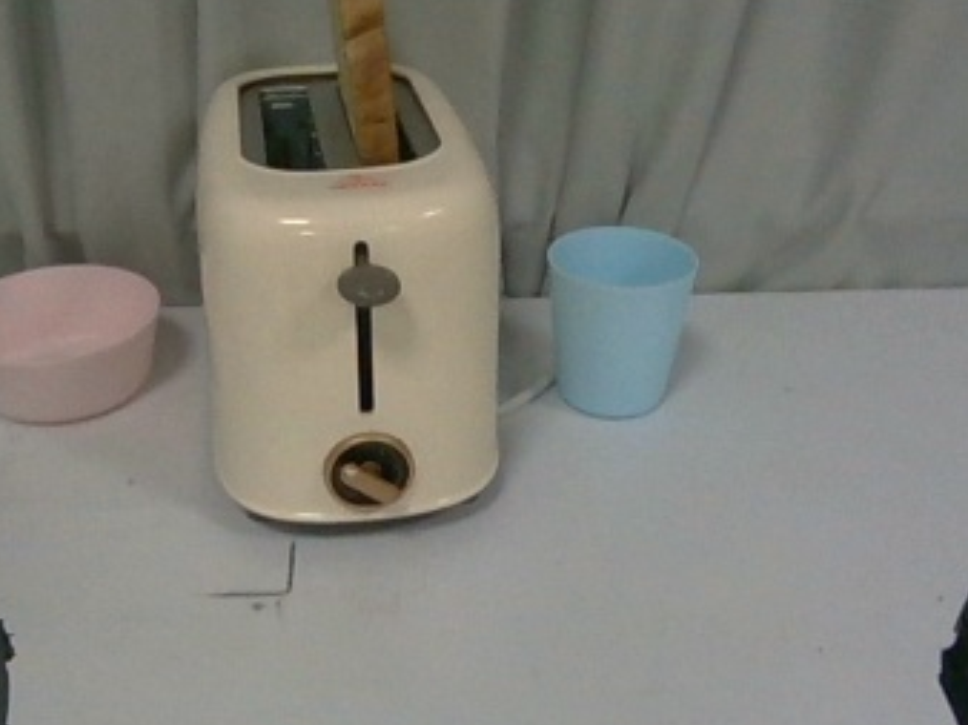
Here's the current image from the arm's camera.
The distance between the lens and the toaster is 44.1cm.
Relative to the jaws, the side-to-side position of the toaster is 0.6cm left.
